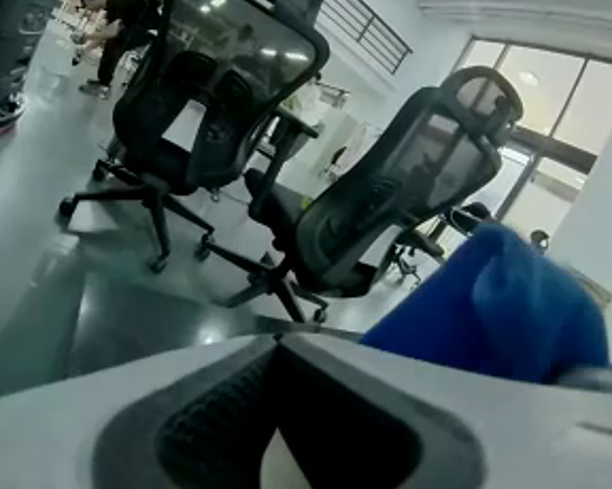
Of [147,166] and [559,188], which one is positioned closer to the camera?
[147,166]

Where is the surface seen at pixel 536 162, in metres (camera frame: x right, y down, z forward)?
(3.616, -1.137, 4.351)

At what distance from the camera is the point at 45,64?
6.383ft

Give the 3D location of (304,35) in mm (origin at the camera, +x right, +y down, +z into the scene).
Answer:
(5, -574, 764)

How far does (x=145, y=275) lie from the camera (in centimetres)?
105.3

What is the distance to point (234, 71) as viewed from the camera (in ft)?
2.811

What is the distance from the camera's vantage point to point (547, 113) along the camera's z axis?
422.6 centimetres

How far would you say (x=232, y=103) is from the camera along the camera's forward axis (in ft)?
3.060

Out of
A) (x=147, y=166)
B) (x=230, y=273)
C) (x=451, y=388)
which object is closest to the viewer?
(x=451, y=388)

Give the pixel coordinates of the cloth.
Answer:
[500,309]

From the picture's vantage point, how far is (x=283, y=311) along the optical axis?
4.616 ft

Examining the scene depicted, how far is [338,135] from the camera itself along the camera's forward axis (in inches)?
193.13

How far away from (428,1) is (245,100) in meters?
6.397

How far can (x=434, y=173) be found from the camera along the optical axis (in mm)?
877

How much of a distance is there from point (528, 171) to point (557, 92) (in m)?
1.416

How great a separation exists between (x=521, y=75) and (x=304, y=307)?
18.964ft

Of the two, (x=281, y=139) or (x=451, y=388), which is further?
(x=281, y=139)

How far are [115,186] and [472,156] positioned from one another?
145.3cm
